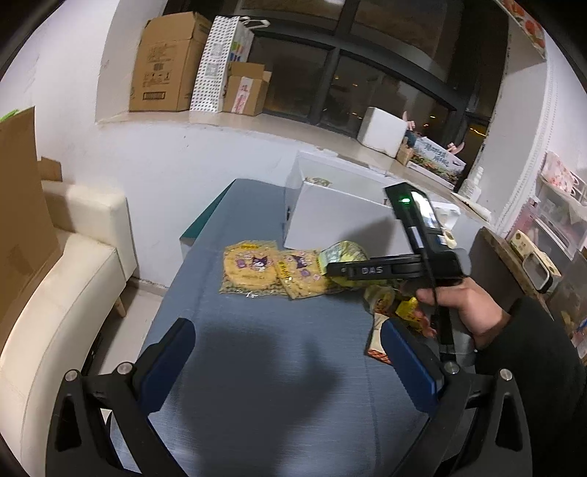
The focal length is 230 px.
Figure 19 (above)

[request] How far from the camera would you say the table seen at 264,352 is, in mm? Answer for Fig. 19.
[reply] ~227 millimetres.
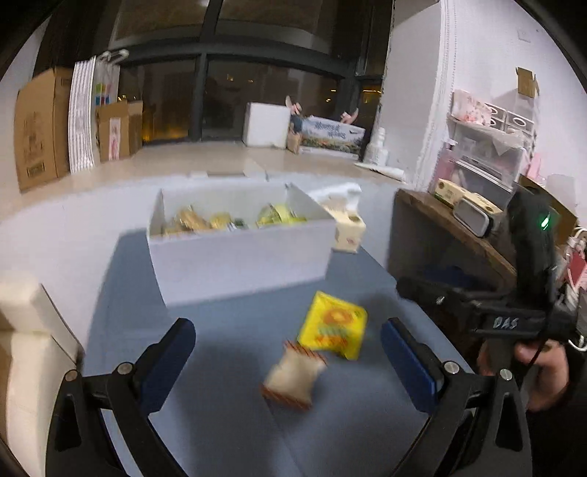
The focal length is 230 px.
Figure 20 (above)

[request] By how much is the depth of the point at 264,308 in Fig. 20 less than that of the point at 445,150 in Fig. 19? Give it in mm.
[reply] 383 millimetres.
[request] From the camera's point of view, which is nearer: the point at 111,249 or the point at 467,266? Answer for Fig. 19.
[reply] The point at 467,266.
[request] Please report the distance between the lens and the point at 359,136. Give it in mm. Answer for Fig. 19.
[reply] ~880 millimetres.
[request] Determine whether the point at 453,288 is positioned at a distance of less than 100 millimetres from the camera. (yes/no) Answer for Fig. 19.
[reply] No.
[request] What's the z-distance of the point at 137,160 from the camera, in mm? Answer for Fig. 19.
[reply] ~521 millimetres.
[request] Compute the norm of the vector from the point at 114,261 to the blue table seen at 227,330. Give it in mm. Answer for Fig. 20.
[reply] ~295 millimetres.
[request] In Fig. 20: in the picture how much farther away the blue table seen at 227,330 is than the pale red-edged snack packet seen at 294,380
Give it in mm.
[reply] ~62 millimetres.
